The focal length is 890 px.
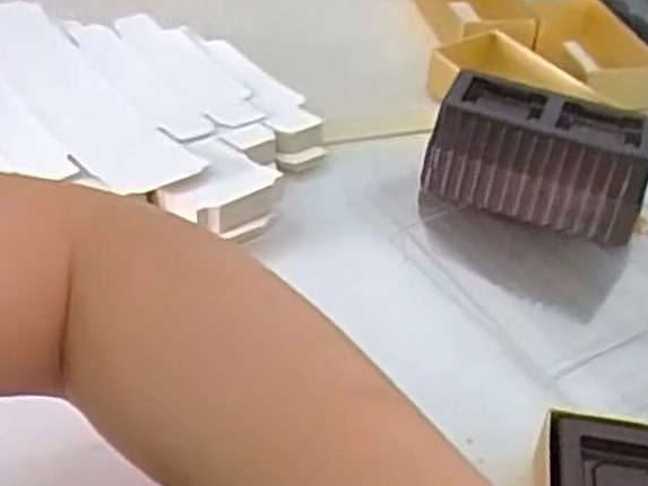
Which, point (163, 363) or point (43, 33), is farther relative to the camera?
point (43, 33)

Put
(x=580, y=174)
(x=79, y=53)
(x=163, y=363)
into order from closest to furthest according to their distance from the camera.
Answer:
1. (x=163, y=363)
2. (x=580, y=174)
3. (x=79, y=53)

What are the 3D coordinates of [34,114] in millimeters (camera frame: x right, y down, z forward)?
(-181, -80, 551)

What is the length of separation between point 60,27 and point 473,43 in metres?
0.269

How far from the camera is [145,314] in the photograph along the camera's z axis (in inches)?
9.76

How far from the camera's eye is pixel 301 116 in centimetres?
51.5

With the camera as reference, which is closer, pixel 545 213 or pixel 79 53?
pixel 545 213

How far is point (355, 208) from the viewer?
0.475 metres

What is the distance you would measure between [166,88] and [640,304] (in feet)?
0.974

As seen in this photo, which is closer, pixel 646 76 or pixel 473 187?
pixel 473 187

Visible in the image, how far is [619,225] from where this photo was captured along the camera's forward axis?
456mm

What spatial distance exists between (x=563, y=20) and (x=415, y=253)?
293 mm

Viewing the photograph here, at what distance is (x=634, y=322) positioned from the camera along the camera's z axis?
42.3 centimetres

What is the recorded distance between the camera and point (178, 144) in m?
0.491

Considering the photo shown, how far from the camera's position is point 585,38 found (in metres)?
0.670

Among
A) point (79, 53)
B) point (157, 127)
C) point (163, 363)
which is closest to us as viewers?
point (163, 363)

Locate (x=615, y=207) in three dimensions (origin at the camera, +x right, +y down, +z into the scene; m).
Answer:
(0.146, -0.018, 0.449)

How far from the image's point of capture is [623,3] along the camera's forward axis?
629mm

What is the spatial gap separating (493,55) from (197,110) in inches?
8.06

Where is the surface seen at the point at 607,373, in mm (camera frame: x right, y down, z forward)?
(125, 58, 394)

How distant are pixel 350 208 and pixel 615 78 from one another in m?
0.212

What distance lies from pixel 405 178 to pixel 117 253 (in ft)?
0.822

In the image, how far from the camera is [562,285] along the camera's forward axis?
457 millimetres
